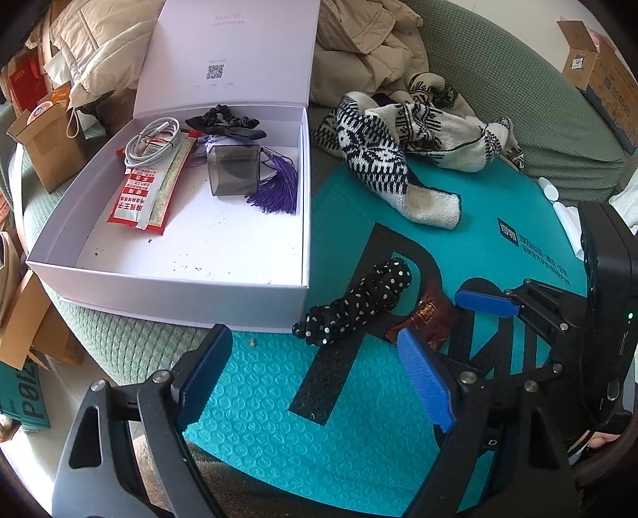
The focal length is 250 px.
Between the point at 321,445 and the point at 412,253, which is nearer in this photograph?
the point at 321,445

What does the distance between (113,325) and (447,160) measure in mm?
420

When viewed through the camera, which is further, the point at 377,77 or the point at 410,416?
the point at 377,77

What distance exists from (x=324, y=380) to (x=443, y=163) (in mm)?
314

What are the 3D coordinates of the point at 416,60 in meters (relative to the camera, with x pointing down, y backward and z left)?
(-0.465, -0.405, -0.239)

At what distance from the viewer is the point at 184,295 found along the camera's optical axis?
114mm

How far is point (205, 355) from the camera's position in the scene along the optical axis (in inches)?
3.06

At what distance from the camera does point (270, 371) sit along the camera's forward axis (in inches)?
5.54

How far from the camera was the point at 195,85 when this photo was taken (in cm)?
21.1

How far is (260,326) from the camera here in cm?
15.0

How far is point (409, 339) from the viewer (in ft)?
0.333

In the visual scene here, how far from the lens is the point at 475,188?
304 mm

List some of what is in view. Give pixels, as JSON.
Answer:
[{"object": "pale lilac box", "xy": [191, 275]}]

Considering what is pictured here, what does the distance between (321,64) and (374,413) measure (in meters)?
0.458

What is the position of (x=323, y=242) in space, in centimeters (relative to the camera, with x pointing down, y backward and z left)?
(-1.2, -20.6, -0.7)

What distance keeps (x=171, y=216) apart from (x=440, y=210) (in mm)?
266

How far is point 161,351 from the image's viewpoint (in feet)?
0.447

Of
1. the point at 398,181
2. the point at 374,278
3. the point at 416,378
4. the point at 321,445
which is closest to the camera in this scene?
the point at 416,378
